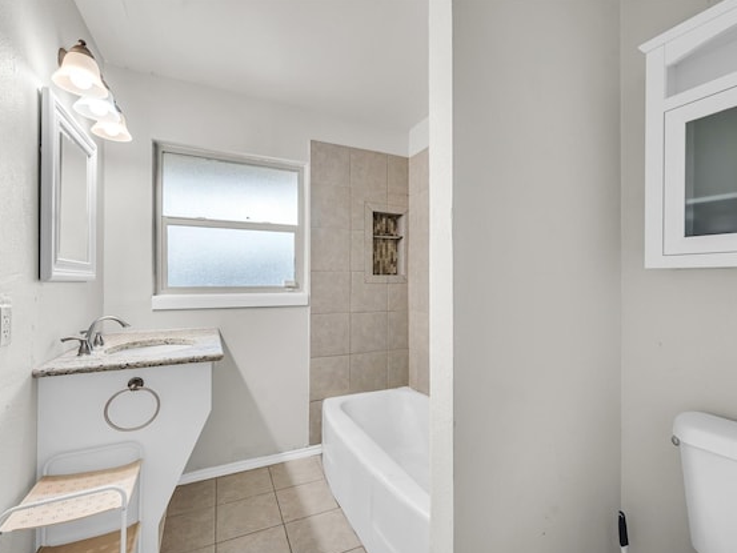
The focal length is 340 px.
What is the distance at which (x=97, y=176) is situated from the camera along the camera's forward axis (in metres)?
1.98

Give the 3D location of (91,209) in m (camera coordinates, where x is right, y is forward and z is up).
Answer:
(-1.41, 1.81, 0.34)

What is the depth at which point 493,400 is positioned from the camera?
89 centimetres

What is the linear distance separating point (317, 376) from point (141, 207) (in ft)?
5.27

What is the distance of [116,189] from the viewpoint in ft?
6.92

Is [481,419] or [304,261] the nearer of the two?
[481,419]

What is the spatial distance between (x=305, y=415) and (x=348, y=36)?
7.97 ft

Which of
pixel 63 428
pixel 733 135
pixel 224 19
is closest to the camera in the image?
pixel 733 135

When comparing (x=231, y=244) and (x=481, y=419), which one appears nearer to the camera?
(x=481, y=419)

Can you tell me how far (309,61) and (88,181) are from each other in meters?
1.34

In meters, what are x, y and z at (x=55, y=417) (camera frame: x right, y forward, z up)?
(-1.16, 1.31, -0.53)

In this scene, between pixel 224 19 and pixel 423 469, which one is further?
pixel 423 469

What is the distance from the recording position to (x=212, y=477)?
2233 mm

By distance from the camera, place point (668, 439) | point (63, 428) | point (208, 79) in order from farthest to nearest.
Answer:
point (208, 79), point (63, 428), point (668, 439)

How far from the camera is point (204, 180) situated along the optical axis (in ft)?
7.90

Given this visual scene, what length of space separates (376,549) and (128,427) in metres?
1.16

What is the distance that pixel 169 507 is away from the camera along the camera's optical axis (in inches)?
77.0

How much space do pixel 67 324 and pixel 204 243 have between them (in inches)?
37.7

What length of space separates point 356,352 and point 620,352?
185 centimetres

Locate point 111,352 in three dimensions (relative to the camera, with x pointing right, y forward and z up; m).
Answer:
(-1.19, 1.63, -0.35)

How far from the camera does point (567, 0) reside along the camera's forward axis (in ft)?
3.35

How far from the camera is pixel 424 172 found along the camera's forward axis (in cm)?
270

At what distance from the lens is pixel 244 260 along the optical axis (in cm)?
249
